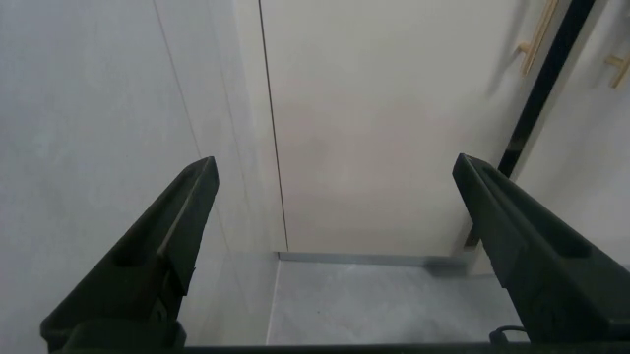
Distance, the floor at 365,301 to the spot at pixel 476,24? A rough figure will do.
0.60 m
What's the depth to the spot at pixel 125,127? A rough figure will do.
0.19 m
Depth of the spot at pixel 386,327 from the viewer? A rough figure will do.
0.70 m
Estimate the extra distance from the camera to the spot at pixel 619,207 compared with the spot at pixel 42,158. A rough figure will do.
0.47 m
